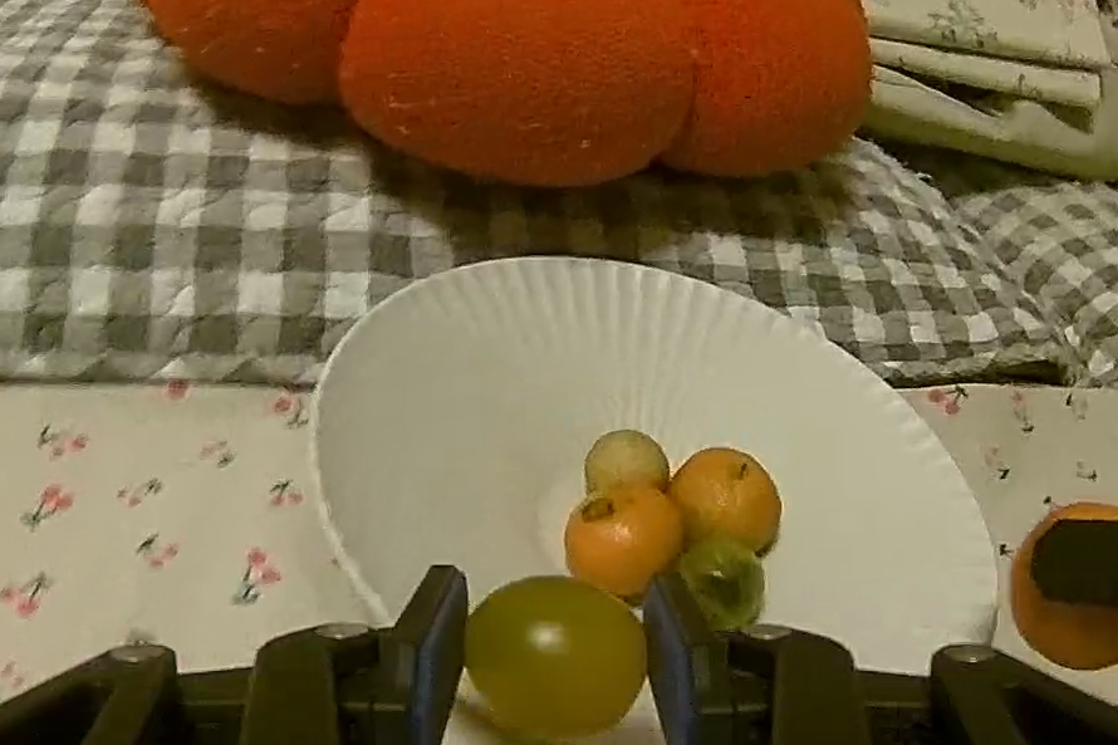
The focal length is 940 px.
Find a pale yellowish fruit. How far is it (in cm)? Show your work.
Location: (627, 462)
Endpoints: (584, 467), (666, 455)
Apparent size = sqrt((666 - 584)^2 + (467 - 455)^2) = 83 px
Actual size ≈ 2.5 cm
Distance = focal length * actual size / apparent size = 940 * 2.5 / 83 = 28.3 cm
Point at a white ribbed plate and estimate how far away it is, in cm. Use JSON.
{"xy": [442, 406], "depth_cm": 28.4}
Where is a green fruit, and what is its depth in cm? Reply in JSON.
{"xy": [555, 657], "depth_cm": 14.6}
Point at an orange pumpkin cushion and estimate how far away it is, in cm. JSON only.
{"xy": [493, 16], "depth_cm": 29.5}
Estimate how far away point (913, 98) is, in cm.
52.8
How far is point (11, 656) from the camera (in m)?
0.210
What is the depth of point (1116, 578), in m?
0.154
